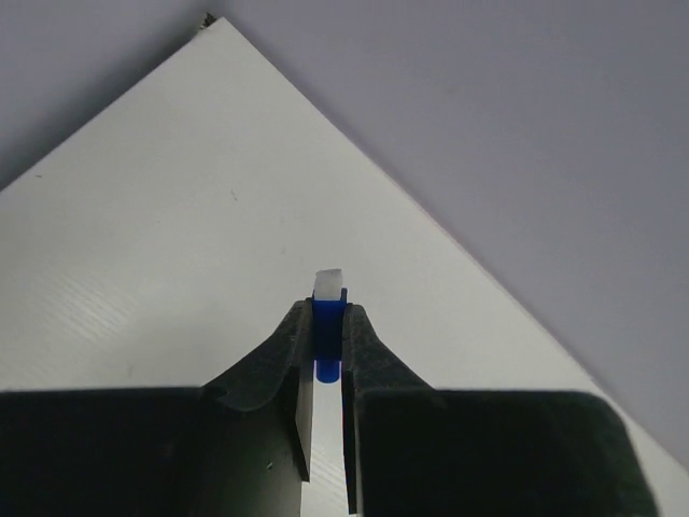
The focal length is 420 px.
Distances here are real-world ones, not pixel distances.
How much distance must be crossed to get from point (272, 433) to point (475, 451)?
34 mm

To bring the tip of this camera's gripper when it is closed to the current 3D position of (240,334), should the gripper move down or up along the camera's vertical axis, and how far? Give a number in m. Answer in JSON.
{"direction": "down", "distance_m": 0.042}

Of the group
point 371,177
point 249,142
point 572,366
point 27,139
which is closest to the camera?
point 27,139

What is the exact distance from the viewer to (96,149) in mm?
326

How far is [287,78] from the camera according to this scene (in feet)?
1.34

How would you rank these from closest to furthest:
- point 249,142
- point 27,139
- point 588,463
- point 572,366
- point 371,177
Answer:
point 588,463 < point 27,139 < point 249,142 < point 371,177 < point 572,366

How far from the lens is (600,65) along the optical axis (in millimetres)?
247

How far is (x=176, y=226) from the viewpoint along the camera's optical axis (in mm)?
343

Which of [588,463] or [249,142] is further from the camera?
[249,142]

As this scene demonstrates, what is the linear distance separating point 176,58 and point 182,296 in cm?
20.7

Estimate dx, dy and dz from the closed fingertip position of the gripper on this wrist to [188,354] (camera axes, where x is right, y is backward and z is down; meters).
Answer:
(-0.120, -0.182, 0.055)

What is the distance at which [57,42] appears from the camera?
0.858 ft

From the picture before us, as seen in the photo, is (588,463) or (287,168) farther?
(287,168)

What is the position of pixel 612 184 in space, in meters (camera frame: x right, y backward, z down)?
(0.193, -0.304, -0.058)

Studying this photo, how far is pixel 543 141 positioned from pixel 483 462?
1.074 feet

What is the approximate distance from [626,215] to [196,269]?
0.34 m

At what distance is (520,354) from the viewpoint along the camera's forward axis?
487 mm

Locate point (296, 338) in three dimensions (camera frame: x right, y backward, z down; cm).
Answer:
(-1.3, -10.5, 1.8)

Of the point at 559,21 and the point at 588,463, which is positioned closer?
the point at 588,463

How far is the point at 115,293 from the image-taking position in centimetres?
31.6

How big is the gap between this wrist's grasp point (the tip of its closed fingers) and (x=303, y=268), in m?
0.24

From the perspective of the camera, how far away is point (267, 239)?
14.80 inches

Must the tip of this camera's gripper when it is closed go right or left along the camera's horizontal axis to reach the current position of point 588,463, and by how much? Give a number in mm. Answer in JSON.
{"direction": "right", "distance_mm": 23}

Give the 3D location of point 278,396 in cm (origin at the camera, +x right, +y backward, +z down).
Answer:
(-1.1, -6.8, 2.1)

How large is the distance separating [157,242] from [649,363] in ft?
1.66

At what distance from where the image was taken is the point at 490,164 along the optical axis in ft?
1.17

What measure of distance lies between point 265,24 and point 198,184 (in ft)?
0.51
